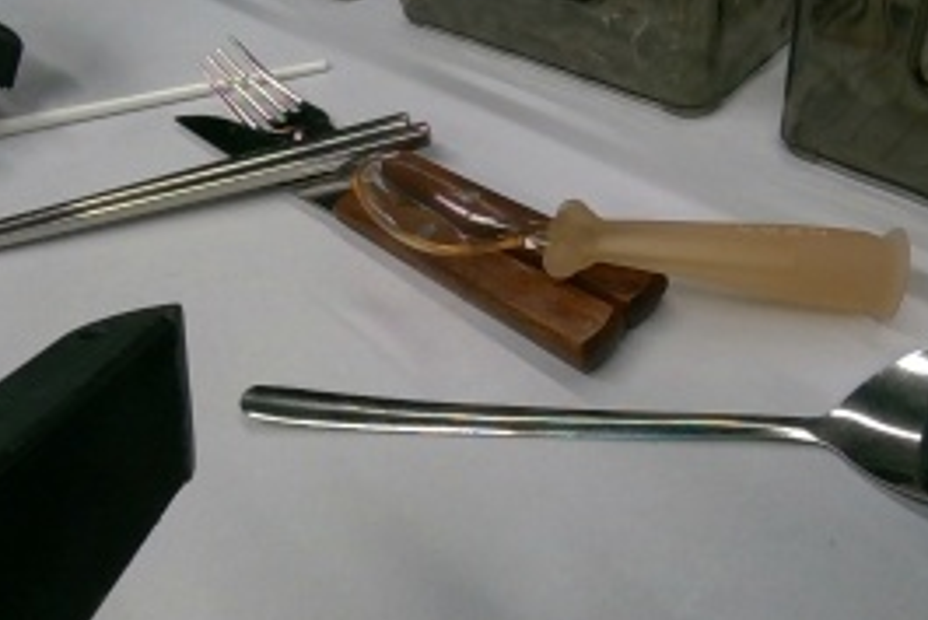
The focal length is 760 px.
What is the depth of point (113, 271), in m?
0.237
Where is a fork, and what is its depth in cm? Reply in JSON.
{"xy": [267, 106], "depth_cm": 28.8}
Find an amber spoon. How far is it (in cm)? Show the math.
Position in the image: (828, 267)
Endpoints: (358, 198), (906, 280)
Size in the image = sqrt((906 - 358)**2 + (280 - 198)**2) = 554 px
Actual size ~ 13.2 cm
Depth = focal length * actual size / size in the image = 760 * 13.2 / 554 = 18.1 cm
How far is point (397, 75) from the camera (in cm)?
28.9
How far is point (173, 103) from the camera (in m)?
0.309
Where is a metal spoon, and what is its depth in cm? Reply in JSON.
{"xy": [870, 429], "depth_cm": 15.2}
